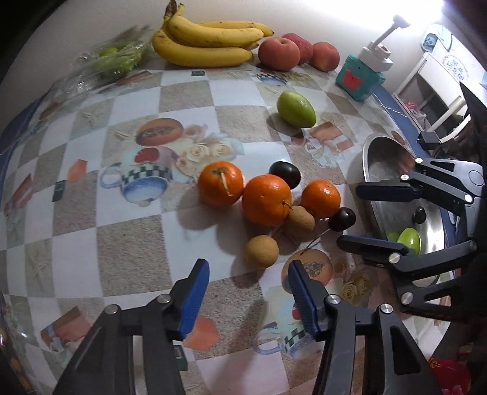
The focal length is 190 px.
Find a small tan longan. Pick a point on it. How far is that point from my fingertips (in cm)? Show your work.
Where the fingertips would meet: at (246, 262), depth ≈ 13.1 cm
Small tan longan: at (261, 251), depth ≈ 13.1 cm
Ahead = object depth − fingertip depth = 13.1 − 13.1 = 0.0 cm
Right of the fingertips ≈ 1.1 cm
Down from the fingertips ≈ -0.8 cm
Distance = √(ahead² + right² + down²) = √(0.0² + 1.1² + (-0.8)²) = 1.4 cm
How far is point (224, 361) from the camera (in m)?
0.113
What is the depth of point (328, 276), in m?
0.155
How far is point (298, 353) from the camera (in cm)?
12.5
